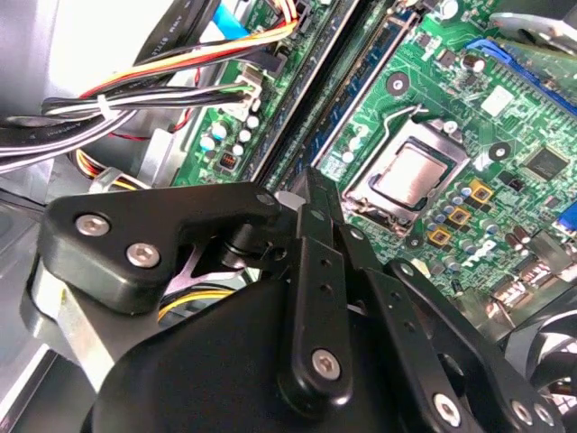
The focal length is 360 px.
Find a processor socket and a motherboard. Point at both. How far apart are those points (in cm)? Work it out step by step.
Processor socket: at (413, 166), depth ≈ 20.2 cm
Motherboard: at (437, 119), depth ≈ 19.0 cm
Offset in the image plane ≈ 2.5 cm
Depth offset = 20.2 - 19.0 = 1.2 cm
Straight-line distance = sqrt(offset in the image plane^2 + depth offset^2) = sqrt(2.5^2 + 1.2^2) = 2.8 cm
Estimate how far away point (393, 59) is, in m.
0.176
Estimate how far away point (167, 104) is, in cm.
13.9
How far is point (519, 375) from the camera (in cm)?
9.4
